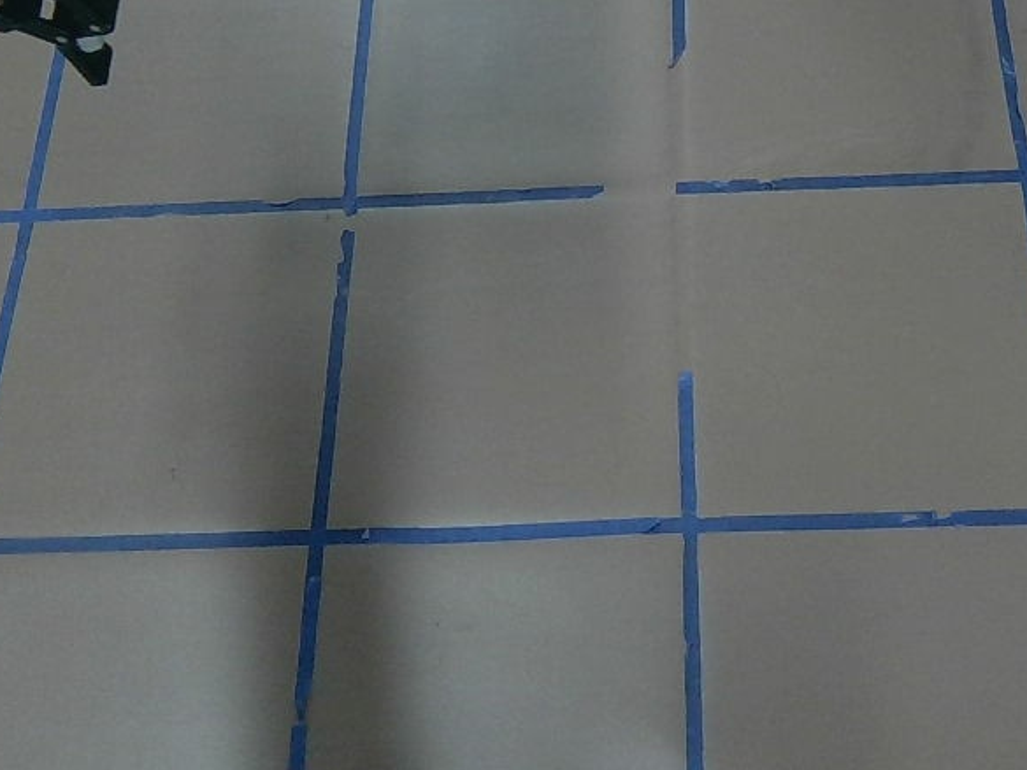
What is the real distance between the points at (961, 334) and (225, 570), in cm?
50.9
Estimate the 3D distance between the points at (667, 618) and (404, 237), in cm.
32.3
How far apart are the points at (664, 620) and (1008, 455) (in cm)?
24.5
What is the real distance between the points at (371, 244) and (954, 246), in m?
0.413
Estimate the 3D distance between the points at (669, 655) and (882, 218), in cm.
32.7
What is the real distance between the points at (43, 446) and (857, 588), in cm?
55.0
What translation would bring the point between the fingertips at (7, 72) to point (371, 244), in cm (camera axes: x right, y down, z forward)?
10.9, 9.1, 28.5
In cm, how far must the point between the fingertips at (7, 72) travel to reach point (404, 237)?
33.1
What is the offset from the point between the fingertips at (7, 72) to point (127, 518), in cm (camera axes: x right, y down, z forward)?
-3.4, 26.9, 21.2
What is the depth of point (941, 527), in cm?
77.5
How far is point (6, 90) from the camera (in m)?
0.950
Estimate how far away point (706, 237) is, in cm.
86.6
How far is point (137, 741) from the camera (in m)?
0.748
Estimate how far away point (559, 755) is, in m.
0.738
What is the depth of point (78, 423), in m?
0.835
